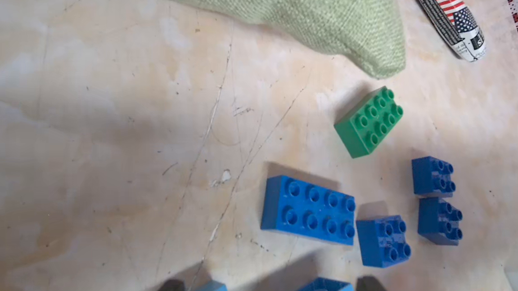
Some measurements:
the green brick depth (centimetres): 24.4
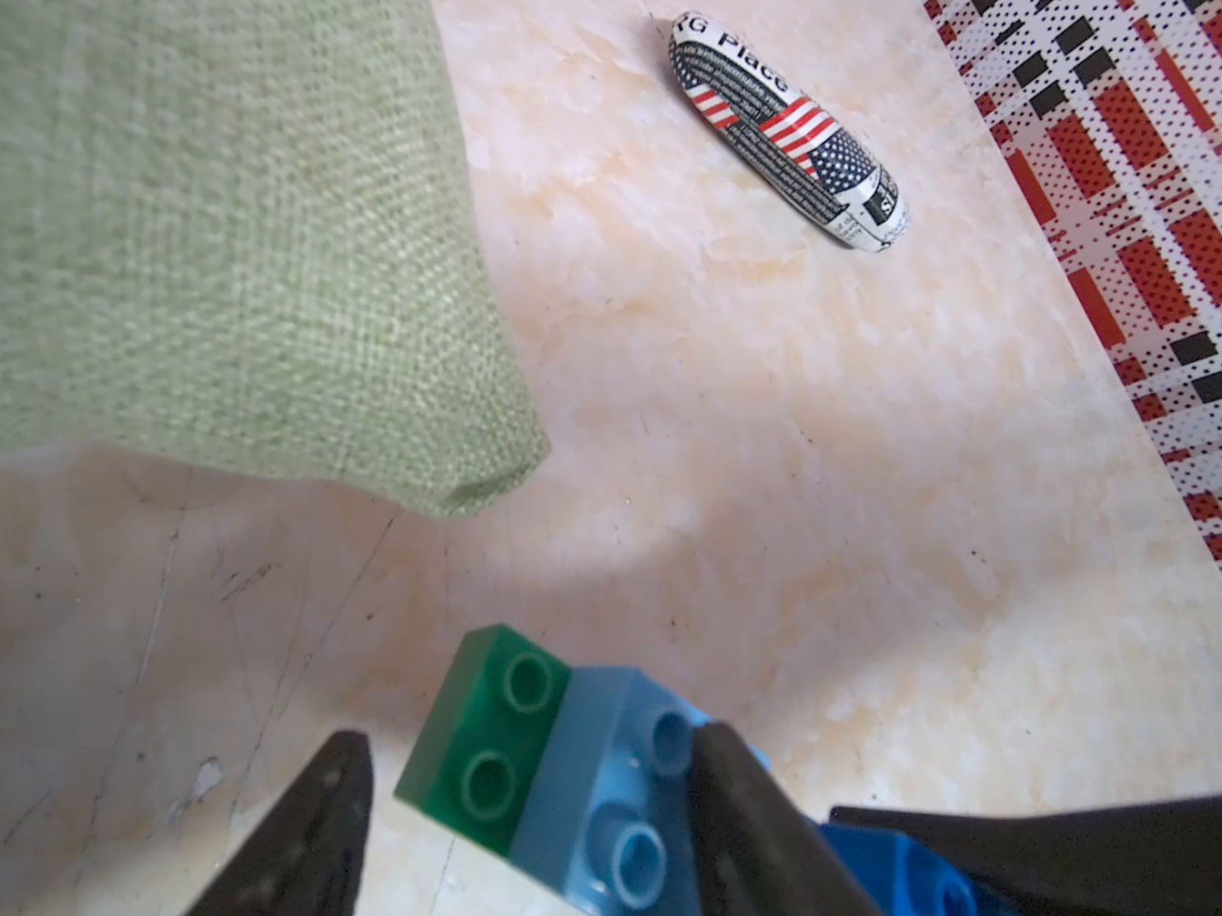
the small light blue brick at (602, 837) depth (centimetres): 8.9
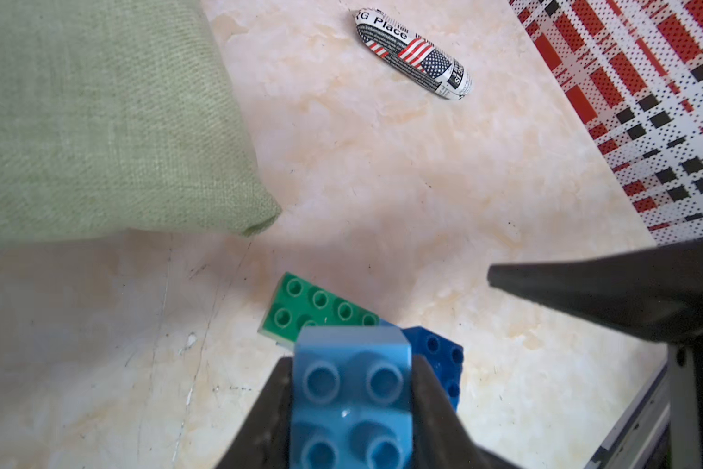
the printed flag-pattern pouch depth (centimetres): 35.6
